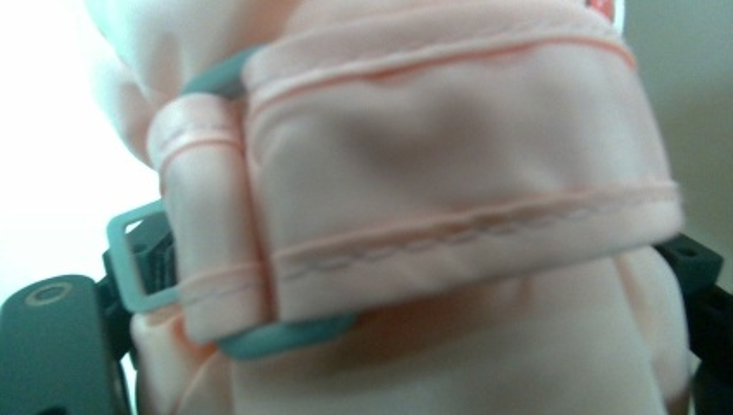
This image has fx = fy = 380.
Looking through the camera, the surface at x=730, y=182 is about 0.134 m away.
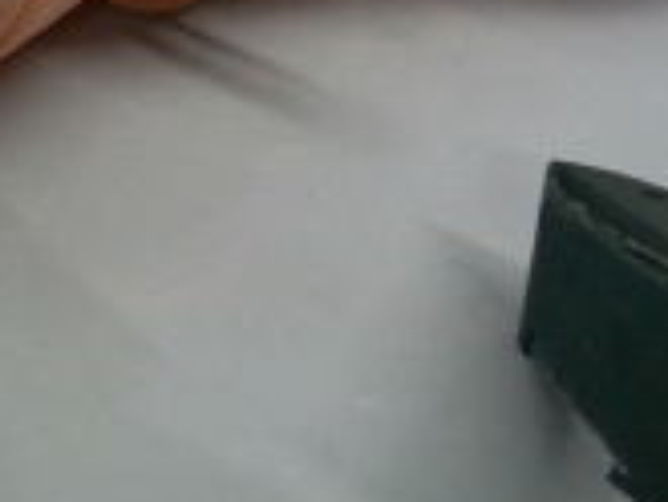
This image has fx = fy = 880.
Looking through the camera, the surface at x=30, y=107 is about 0.131 m away.
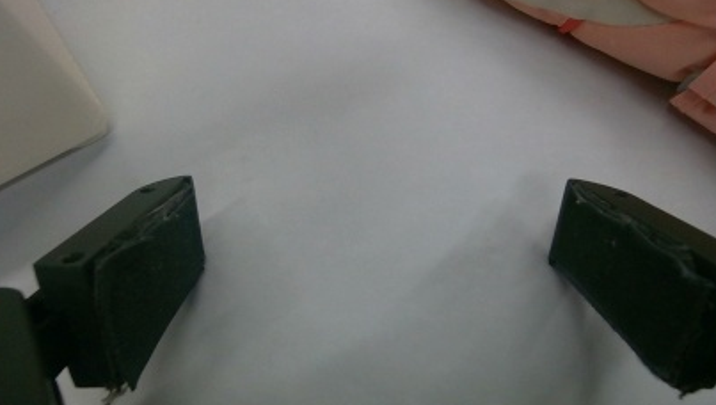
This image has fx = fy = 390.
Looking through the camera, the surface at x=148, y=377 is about 0.082 m away.
